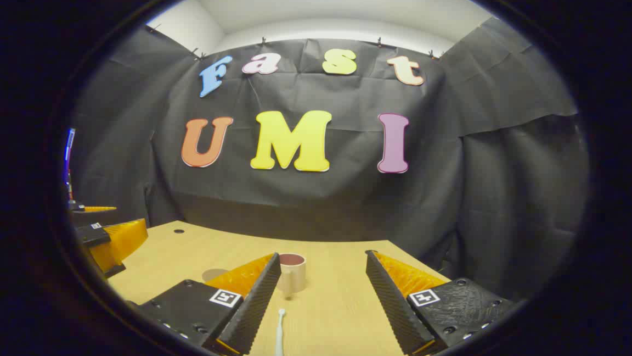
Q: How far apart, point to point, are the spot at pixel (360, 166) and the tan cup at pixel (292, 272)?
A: approximately 548 mm
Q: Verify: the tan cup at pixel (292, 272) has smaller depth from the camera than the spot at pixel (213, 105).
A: yes
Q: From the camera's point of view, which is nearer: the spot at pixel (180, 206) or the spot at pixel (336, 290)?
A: the spot at pixel (336, 290)
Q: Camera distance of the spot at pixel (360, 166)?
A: approximately 730 mm
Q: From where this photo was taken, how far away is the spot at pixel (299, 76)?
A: approximately 817 mm
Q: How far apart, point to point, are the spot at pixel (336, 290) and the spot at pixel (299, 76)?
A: approximately 1075 mm
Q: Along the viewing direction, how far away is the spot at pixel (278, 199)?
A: approximately 753 mm
